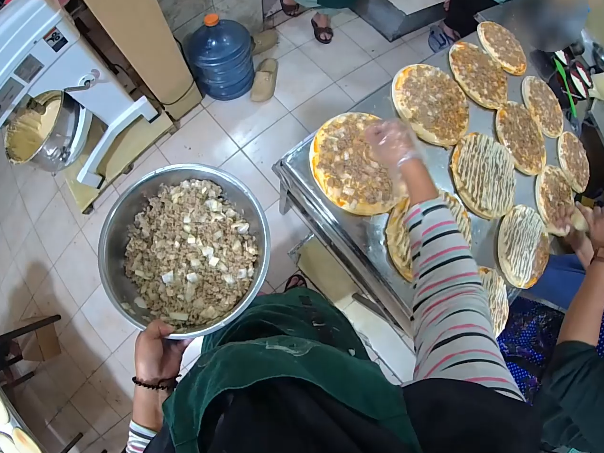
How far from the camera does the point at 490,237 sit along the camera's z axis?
0.580 meters

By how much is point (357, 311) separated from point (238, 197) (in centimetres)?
97.4

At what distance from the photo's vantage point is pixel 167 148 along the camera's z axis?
4.064ft

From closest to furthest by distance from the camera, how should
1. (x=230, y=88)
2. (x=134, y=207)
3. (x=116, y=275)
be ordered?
1. (x=116, y=275)
2. (x=134, y=207)
3. (x=230, y=88)

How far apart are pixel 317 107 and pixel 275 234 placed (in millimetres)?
627

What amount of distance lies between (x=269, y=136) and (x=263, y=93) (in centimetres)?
21.7

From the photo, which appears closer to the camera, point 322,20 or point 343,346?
point 343,346

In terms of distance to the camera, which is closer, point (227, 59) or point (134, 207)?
point (134, 207)

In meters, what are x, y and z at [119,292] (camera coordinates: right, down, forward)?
(-0.275, 0.094, 0.368)

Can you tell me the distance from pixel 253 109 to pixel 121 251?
1.062m

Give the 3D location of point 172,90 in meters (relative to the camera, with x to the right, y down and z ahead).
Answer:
(-0.502, -0.540, 0.968)

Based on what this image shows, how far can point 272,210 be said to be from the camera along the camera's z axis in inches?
49.43

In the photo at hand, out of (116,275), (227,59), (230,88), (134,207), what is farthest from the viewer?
(230,88)

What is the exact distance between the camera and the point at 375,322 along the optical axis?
1250mm

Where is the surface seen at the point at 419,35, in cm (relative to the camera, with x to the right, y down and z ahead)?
(68.5, -115.5, 135.9)

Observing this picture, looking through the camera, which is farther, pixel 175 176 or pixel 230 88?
pixel 230 88

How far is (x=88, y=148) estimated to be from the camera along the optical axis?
109.2 cm

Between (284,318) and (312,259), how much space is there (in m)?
0.788

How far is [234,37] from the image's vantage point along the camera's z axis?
95.7cm

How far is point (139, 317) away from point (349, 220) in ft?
1.653

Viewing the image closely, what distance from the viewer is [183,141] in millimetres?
1257

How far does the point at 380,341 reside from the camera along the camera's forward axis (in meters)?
1.268

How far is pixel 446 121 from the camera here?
563 mm
